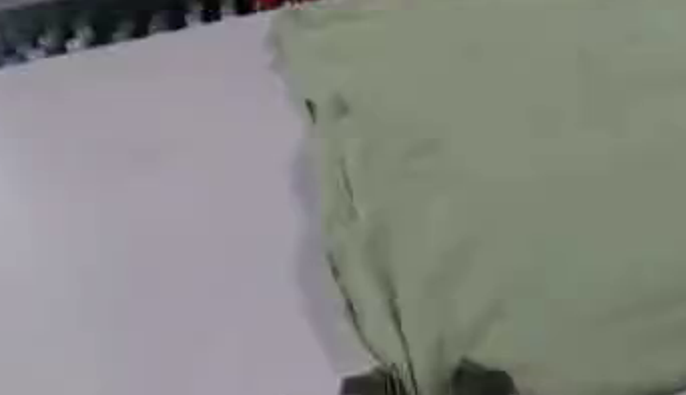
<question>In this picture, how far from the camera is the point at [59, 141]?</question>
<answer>46.4 centimeters.</answer>
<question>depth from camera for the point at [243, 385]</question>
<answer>25.3 centimeters.</answer>
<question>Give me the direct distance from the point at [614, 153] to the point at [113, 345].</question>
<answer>25.5 centimeters.</answer>
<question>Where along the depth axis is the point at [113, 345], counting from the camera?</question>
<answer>28.5 centimeters.</answer>
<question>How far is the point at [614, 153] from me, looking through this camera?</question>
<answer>33.0 centimeters.</answer>
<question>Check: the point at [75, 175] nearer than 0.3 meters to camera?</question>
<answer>No.</answer>
